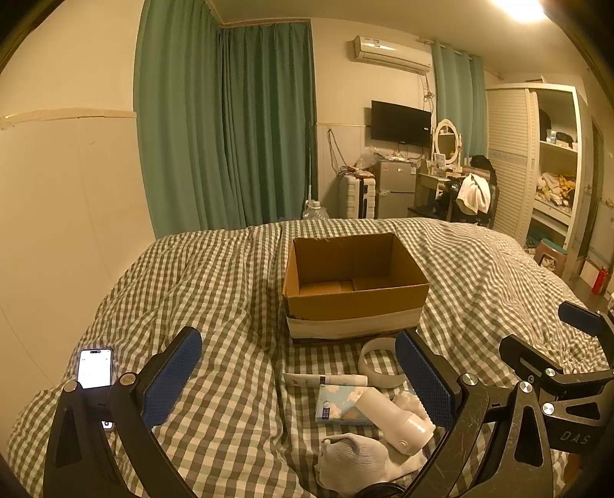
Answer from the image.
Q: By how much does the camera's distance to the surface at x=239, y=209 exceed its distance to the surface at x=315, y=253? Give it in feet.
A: Taking the surface at x=315, y=253 as the reference, the surface at x=239, y=209 is farther away by 6 ft.
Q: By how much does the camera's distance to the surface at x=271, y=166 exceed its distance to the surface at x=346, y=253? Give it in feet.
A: Taking the surface at x=346, y=253 as the reference, the surface at x=271, y=166 is farther away by 6 ft.
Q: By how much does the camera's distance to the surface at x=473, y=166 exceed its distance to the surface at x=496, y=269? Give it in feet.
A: Taking the surface at x=496, y=269 as the reference, the surface at x=473, y=166 is farther away by 6 ft.
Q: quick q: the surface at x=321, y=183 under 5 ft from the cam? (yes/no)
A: No.
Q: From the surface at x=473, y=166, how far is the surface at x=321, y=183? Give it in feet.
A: Between the surface at x=473, y=166 and the surface at x=321, y=183, the distance is 6 ft.
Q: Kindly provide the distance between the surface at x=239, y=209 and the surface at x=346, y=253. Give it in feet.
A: Taking depth into account, the surface at x=239, y=209 and the surface at x=346, y=253 are 7 ft apart.
